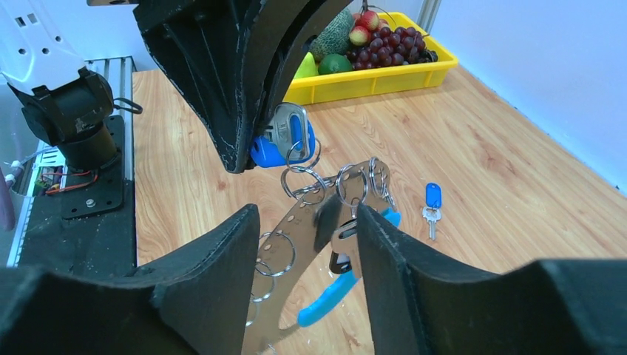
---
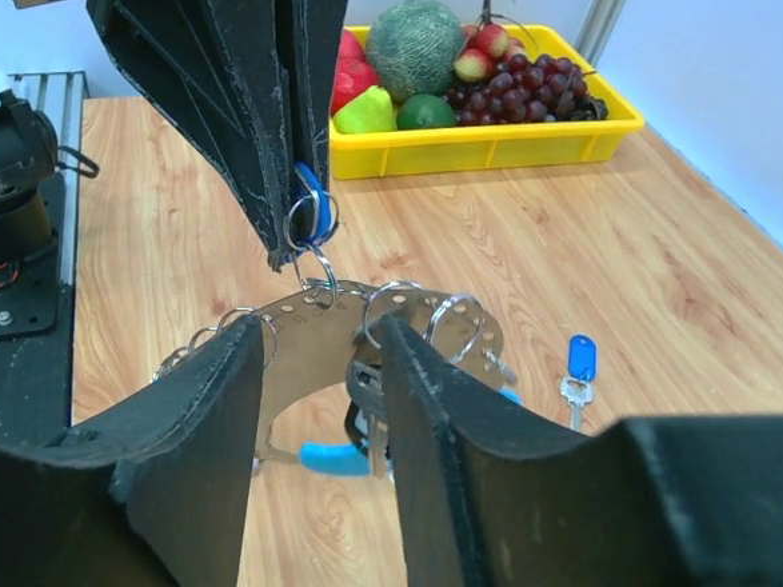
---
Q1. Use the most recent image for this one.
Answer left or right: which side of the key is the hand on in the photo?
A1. left

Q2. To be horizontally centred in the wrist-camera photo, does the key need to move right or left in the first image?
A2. left

